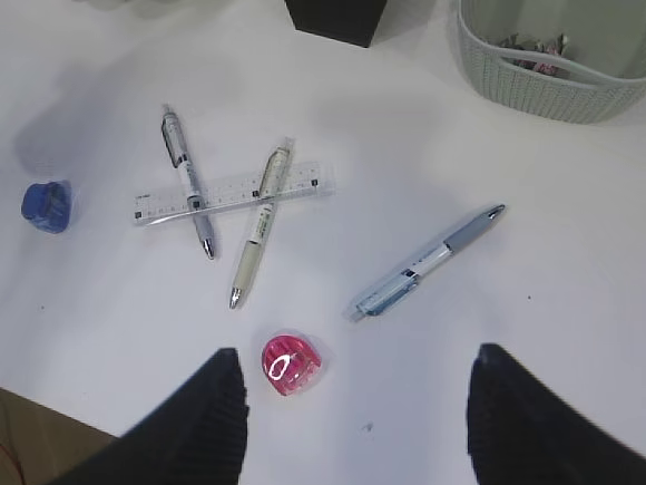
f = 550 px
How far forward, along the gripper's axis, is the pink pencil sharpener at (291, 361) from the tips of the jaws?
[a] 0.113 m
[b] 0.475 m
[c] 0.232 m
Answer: [c]
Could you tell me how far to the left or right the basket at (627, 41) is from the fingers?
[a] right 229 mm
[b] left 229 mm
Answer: [a]
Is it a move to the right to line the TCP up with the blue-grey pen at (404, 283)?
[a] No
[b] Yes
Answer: [b]
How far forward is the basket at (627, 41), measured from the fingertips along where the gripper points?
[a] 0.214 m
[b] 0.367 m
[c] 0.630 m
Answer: [b]
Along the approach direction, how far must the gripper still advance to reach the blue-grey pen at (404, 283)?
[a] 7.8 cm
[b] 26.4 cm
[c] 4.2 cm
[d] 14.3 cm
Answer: [b]
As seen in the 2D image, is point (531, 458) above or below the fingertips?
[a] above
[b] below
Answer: [b]
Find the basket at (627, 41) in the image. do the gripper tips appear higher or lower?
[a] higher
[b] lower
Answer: [b]
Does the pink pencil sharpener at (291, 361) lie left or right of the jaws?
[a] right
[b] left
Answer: [b]
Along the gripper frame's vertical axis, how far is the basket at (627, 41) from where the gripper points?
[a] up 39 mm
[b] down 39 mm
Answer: [a]
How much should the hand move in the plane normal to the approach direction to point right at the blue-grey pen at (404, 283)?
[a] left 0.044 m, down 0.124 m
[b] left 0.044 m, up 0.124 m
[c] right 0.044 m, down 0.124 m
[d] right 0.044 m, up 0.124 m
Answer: [c]
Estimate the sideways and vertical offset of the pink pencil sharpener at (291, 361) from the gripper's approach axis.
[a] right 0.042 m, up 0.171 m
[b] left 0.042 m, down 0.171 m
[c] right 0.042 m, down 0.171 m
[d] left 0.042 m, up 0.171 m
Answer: [b]
